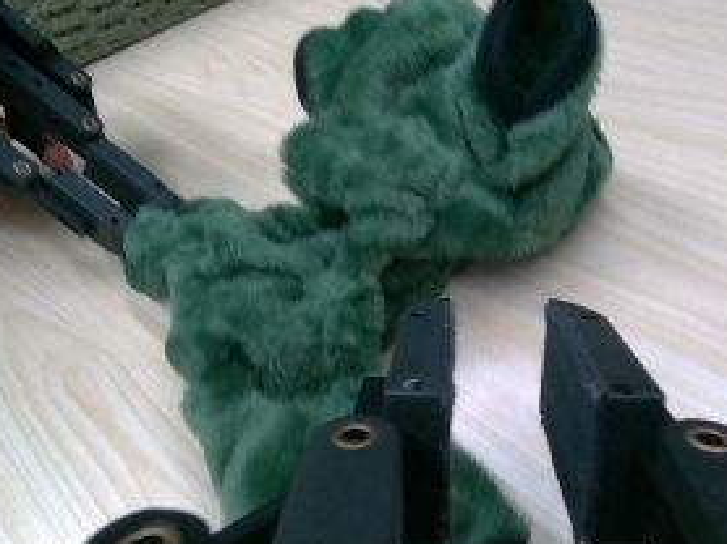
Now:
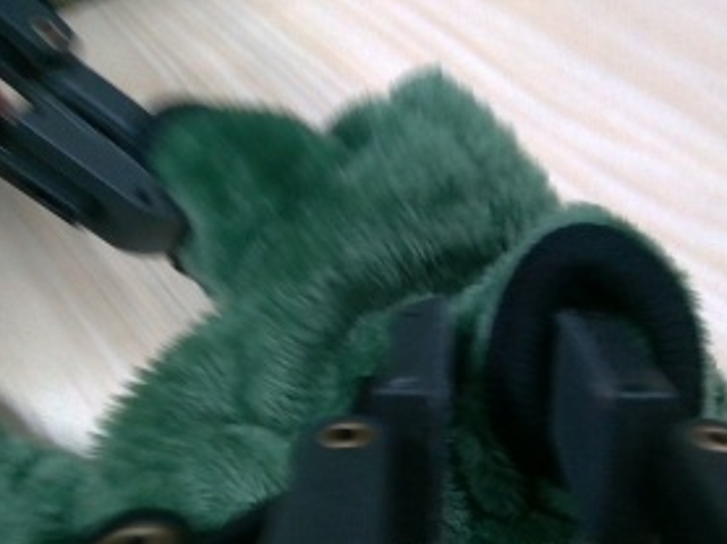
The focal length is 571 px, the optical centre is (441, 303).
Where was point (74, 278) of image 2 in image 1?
[190, 137]
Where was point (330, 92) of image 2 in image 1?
hidden
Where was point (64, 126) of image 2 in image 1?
moved
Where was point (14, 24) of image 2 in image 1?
moved
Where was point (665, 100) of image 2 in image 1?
hidden
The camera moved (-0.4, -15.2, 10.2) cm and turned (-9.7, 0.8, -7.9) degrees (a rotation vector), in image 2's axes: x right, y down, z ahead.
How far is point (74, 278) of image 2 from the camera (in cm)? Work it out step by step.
In image 1: (190, 137)
Lens distortion: small
Corrected for the turn = (190, 137) rotated by (9.7, -0.8, 7.9) degrees = (196, -13)
Disparity in y = -13 − 278 = -291 px
Pixels from centre = -13 − 303 = -316 px
Depth = (focal length × move down − pixels from centre × move ahead) / disparity = (571 × (-15.2) − (-316) × 10.2) / (-291) = (-8679.2 − (-3223.2)) / (-291) = -5456 / (-291) = 18.7 cm
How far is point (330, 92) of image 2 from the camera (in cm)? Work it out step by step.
In image 1: hidden, so can't triangulate
Depth by eye ≈ 23.2 cm
